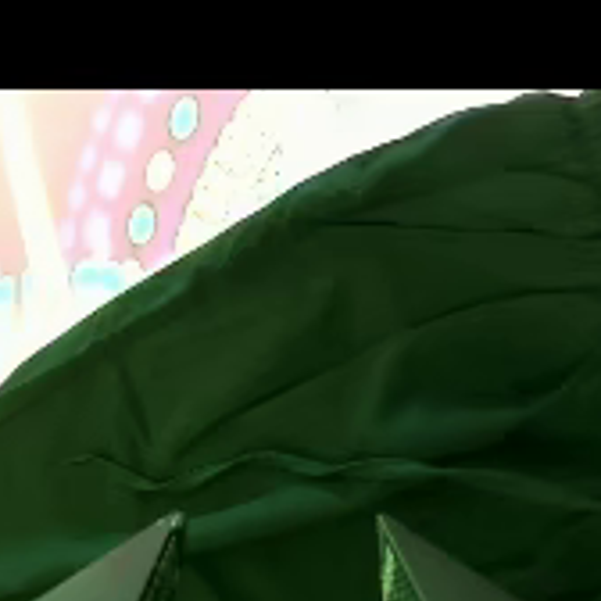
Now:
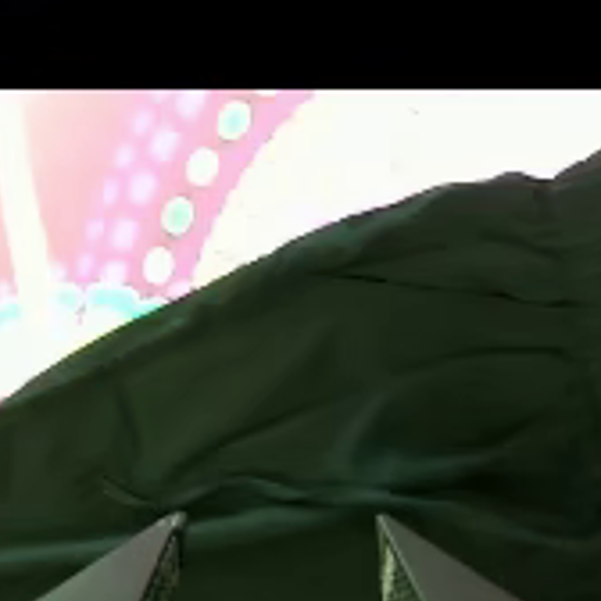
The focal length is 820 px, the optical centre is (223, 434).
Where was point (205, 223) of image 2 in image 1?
[184, 185]
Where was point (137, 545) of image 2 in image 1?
on the gripper
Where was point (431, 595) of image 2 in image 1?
on the gripper
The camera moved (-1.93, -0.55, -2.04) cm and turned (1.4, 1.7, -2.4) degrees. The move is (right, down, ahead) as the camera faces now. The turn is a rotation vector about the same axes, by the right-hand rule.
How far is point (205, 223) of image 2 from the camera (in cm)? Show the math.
In image 1: (184, 185)
Lens distortion: small
Corrected for the turn = (184, 185) rotated by (-1.4, -1.7, 2.4) degrees = (170, 204)
Disparity in x = 170 − 205 = -35 px
Pixels from centre = 170 − 223 = -53 px
Depth = (focal length × move right − pixels from centre × move ahead) ÷ disparity = (820 × (-1.93) − (-53) × (-2.04)) ÷ (-35) = (-1582.6 − 108.12) ÷ (-35) = -1690.72 ÷ (-35) = 48.3 cm
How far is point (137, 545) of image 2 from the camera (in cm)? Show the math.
In image 1: it moves with the camera, so can't triangulate
Estimated depth ≈ 15.3 cm
